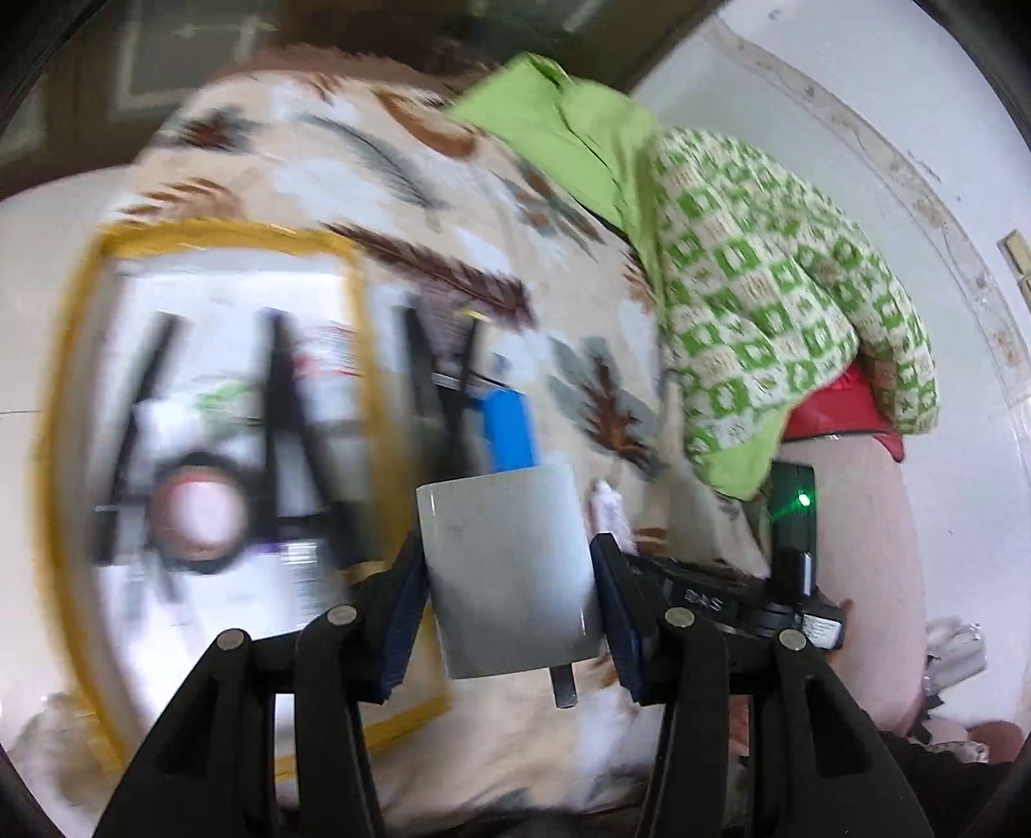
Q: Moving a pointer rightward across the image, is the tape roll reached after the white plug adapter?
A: No.
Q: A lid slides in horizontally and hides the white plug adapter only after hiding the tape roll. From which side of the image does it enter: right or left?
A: Left.
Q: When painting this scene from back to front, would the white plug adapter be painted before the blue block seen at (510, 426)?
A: No.
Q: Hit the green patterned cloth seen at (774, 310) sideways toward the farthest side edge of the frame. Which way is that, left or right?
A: Left.
